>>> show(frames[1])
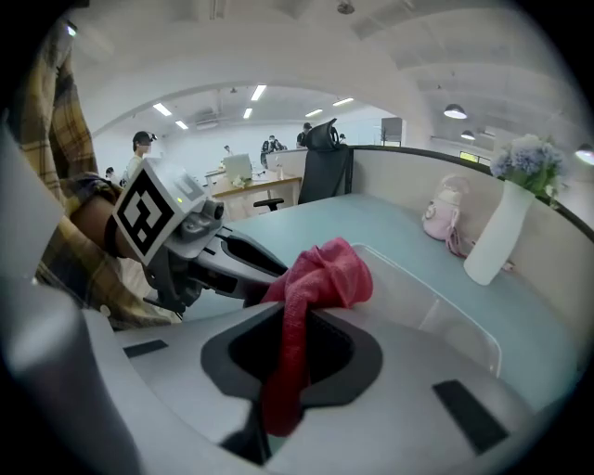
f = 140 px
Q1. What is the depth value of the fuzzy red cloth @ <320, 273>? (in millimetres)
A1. 105 mm.

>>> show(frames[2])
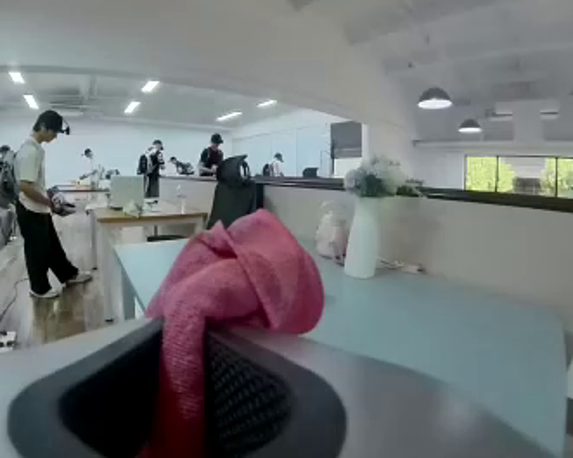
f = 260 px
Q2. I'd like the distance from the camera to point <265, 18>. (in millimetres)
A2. 3038 mm.

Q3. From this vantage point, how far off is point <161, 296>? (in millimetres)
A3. 101 mm.

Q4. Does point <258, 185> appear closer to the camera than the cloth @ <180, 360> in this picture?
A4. No.

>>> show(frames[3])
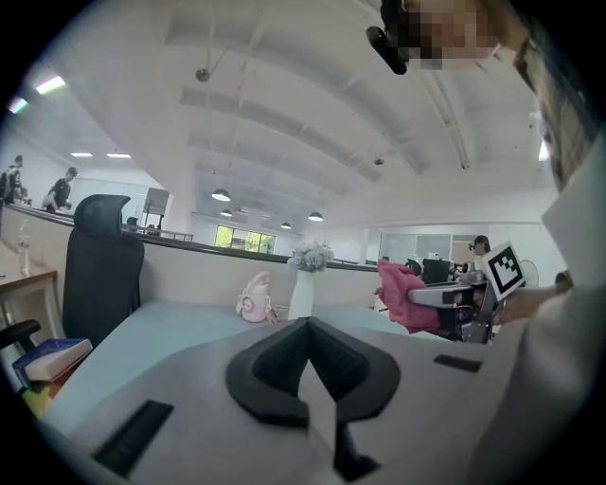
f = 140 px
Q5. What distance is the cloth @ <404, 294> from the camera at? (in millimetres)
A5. 205 mm.

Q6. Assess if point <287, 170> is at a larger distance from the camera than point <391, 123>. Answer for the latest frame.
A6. Yes.

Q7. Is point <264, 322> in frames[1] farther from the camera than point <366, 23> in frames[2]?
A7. No.

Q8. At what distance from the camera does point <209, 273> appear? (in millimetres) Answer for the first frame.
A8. 117 mm.

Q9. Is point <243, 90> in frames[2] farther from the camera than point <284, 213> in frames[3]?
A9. No.

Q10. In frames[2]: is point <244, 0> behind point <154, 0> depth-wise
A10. Yes.

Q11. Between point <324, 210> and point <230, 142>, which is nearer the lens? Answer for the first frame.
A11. Point <324, 210>.

